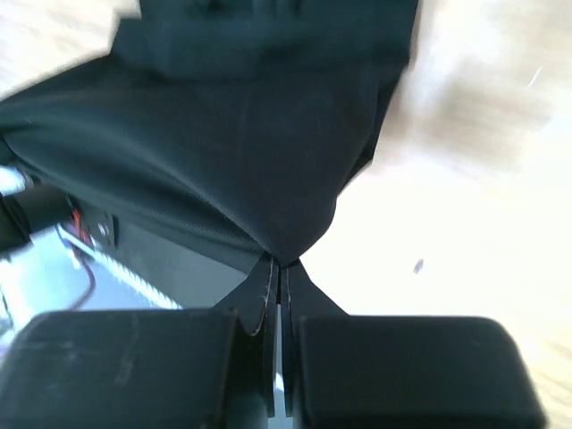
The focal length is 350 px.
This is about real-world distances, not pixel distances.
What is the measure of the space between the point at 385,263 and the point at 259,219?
15.2 centimetres

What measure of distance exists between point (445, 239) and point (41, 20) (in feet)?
1.44

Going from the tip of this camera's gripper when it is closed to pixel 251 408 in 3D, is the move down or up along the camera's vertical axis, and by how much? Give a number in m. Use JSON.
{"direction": "down", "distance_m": 0.017}

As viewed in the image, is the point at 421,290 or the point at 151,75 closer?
the point at 421,290

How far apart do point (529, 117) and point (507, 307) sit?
4.81 inches

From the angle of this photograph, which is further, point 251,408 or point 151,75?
point 151,75

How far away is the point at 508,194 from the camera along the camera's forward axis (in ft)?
0.67

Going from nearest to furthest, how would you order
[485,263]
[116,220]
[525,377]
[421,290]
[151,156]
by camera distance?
[525,377], [151,156], [485,263], [421,290], [116,220]

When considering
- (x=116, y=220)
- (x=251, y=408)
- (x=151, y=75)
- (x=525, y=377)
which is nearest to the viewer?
(x=525, y=377)

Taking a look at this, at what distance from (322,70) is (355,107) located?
0.04m

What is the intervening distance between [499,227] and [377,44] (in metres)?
0.13

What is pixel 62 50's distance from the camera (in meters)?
0.36

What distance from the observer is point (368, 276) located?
0.28m

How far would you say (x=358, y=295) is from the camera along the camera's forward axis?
28.7 cm

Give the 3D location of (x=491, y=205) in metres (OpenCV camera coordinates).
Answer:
(0.123, -0.006, 0.210)

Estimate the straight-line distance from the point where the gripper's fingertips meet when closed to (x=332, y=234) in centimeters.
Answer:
13.4

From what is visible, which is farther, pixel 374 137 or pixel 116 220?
pixel 116 220

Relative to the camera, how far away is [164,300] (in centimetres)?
44.1

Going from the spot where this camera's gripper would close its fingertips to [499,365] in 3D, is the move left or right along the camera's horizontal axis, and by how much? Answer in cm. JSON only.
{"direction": "right", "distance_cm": 2.2}

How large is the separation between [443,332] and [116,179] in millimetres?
204

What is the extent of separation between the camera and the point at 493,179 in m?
0.20

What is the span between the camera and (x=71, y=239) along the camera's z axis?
1.649 feet

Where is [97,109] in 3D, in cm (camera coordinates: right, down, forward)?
(-10.4, -5.7, 19.0)

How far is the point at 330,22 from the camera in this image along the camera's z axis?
214mm

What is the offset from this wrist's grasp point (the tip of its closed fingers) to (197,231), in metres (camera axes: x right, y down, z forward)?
(-0.042, -0.010, 0.026)

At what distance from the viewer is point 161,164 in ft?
0.57

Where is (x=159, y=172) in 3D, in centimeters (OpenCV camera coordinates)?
(-6.6, -2.2, 18.0)
